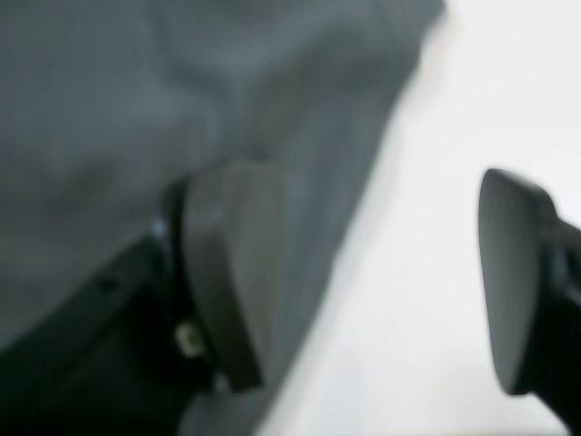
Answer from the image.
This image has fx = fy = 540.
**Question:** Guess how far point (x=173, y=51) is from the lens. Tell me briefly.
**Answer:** Close to 18.4cm.

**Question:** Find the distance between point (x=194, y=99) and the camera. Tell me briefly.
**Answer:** It's roughly 18.3cm from the lens.

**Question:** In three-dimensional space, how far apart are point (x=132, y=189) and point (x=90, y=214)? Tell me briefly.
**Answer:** It comes to 1.6cm.

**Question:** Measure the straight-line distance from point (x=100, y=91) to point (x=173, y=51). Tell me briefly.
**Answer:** Best guess: 2.7cm.

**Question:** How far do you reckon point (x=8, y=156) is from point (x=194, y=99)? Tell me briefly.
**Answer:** That's roughly 6.1cm.

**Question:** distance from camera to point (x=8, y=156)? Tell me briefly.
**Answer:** It's about 18.8cm away.

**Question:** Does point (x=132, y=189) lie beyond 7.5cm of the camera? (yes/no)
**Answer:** yes

